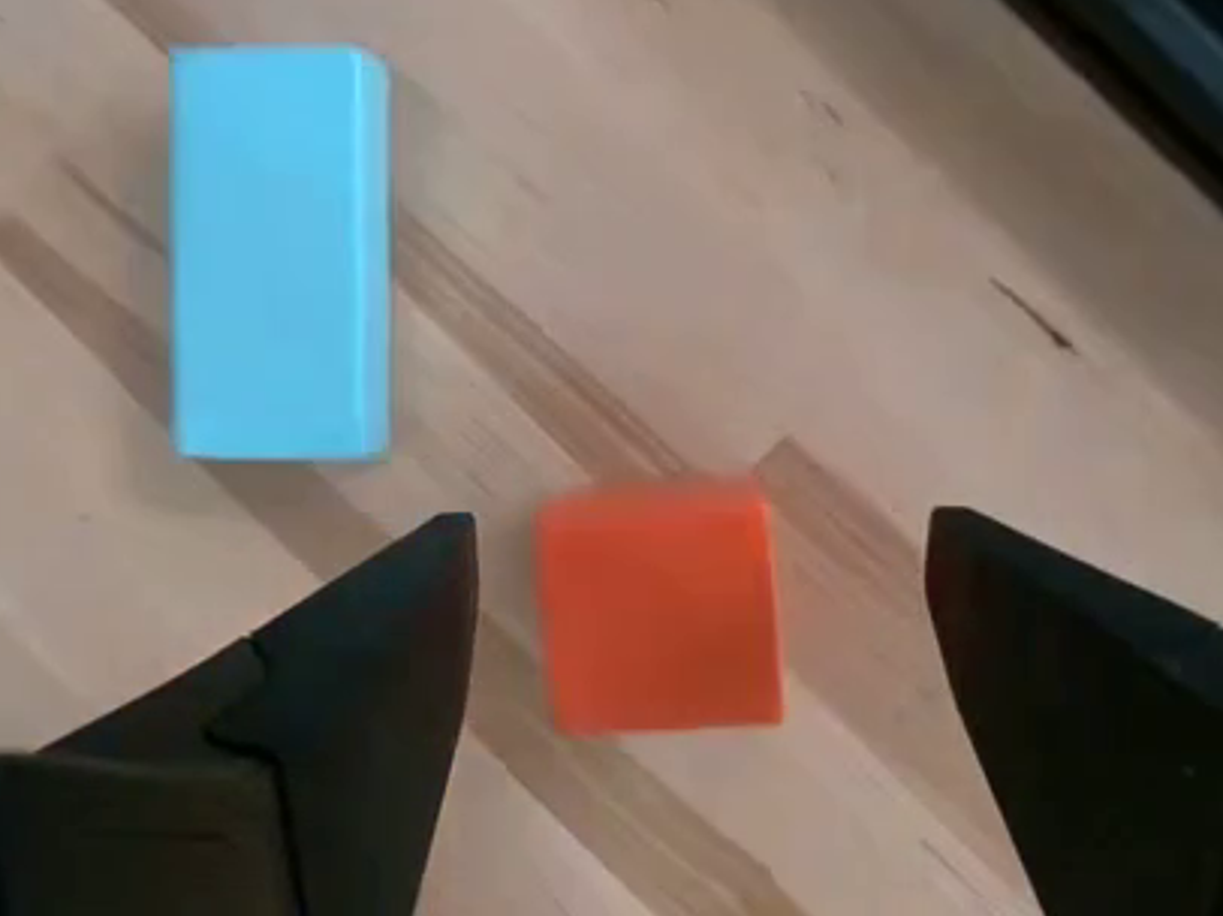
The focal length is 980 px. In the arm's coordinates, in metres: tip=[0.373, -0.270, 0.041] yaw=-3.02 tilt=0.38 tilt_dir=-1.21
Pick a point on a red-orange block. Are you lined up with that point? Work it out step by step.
Red-orange block: at (652, 549)
Spot straight below the gripper: (717, 526)
Gap right in the picture ≈ -0.008 m
Gap up in the picture ≈ -0.003 m
Picture right, in the arm's axes = (cos(yaw), sin(yaw)) = (cos(-3.02), sin(-3.02)) = (-0.993, -0.121)
Picture up, in the arm's axes = (-sin(yaw), cos(yaw)) = (0.121, -0.993)
Move = gap right × picture right + gap up × picture up = -0.008 × (-0.993, -0.121) + (-0.003) × (0.121, -0.993) = (0.008, 0.004) m
Target = tip + move = (0.373, -0.270) + (0.008, 0.004) = (0.381, -0.266) m
Length of the move = √(0.008² + 0.004²) = 0.009 m
Lined up (within 0.02 m)? 0.009 < 0.02, so yes
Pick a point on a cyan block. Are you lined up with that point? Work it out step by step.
Cyan block: at (278, 188)
Spot straight below the gripper: (717, 526)
Gap right in the picture ≈ -0.064 m
Gap up in the picture ≈ 0.046 m
Picture right, in the arm's axes = (cos(yaw), sin(yaw)) = (cos(-3.02), sin(-3.02)) = (-0.993, -0.121)
Picture up, in the arm's axes = (-sin(yaw), cos(yaw)) = (0.121, -0.993)
Move = gap right × picture right + gap up × picture up = -0.064 × (-0.993, -0.121) + 0.046 × (0.121, -0.993) = (0.069, -0.038) m
Target = tip + move = (0.373, -0.270) + (0.069, -0.038) = (0.442, -0.308) m
Length of the move = √(0.069² + (-0.038)²) = 0.079 m
Lined up (within 0.02 m)? 0.079 ≥ 0.02, so no
